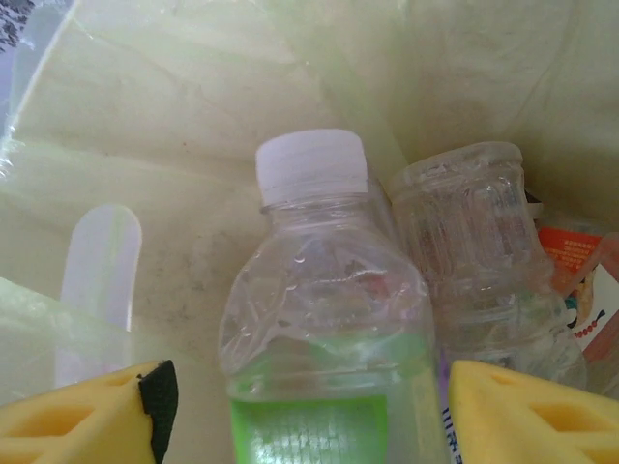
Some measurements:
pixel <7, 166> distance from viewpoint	11.5 centimeters
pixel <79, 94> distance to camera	12.1 centimeters
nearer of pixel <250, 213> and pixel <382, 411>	pixel <382, 411>
